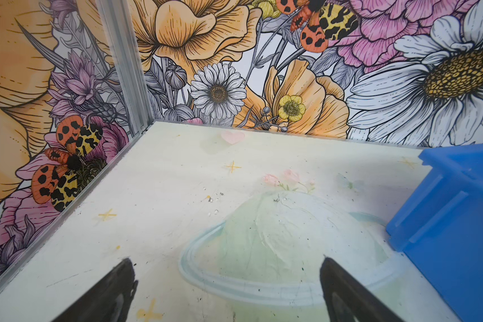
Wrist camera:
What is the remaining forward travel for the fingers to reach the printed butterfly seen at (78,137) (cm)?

The printed butterfly seen at (78,137) lies ahead of the gripper tips, along the gripper axis, by 24.9 centimetres.

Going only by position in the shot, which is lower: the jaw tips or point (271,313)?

Point (271,313) is lower in the shot.

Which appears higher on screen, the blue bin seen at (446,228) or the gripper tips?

In the picture, the blue bin seen at (446,228) appears higher than the gripper tips.

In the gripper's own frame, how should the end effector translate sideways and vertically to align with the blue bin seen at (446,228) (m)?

To line the gripper up with the blue bin seen at (446,228) in its own frame, it should move 0.205 metres right and 0.043 metres down.

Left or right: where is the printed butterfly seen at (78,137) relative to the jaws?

To reach the printed butterfly seen at (78,137), the hand has to go left.

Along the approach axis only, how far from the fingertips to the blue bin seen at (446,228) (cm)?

The forward offset of the blue bin seen at (446,228) from the gripper's fingertips along the gripper's axis is 6.9 centimetres.

